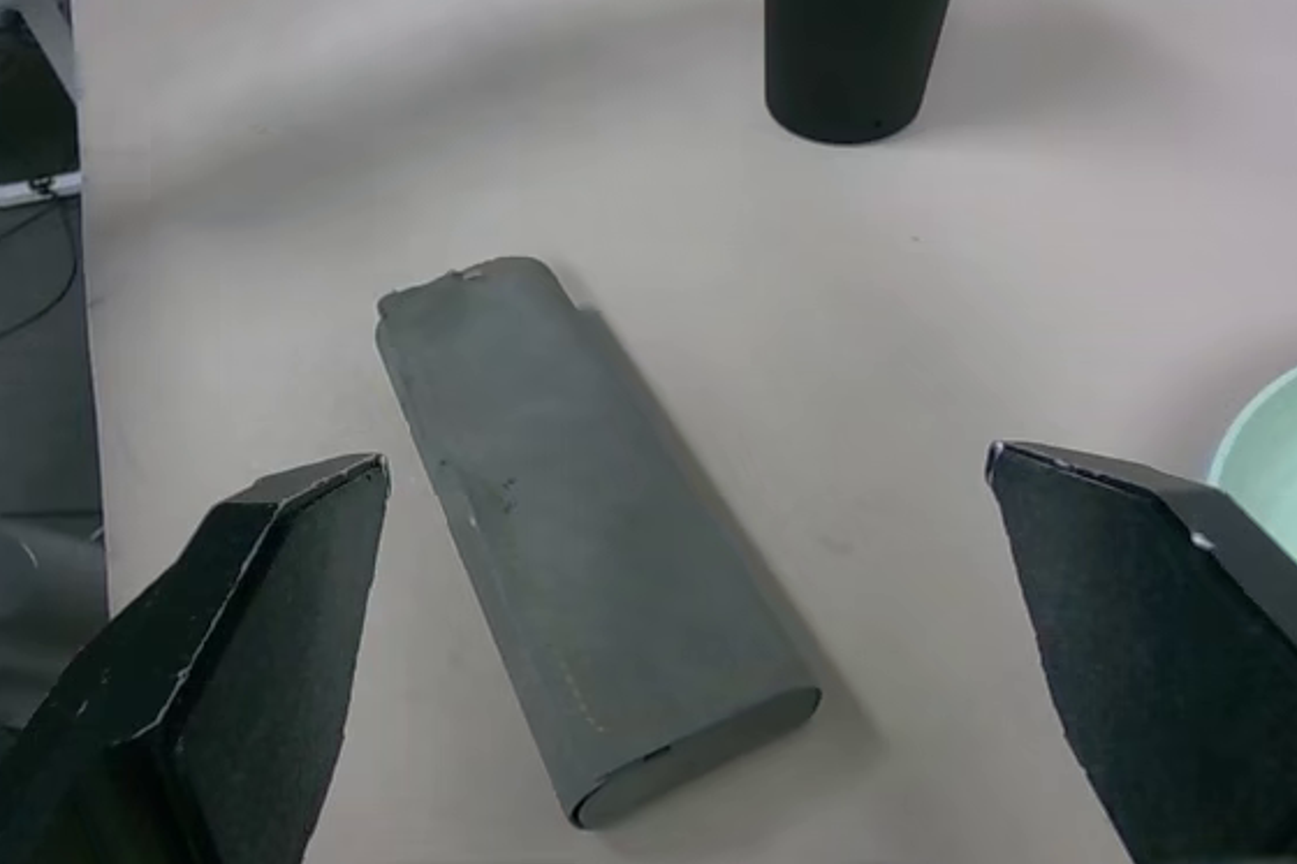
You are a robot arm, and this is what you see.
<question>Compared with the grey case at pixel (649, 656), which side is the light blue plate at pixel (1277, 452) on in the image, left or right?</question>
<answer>right</answer>
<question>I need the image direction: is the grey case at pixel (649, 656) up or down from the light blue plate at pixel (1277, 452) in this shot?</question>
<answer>down</answer>
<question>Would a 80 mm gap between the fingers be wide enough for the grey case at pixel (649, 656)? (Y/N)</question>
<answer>Y</answer>
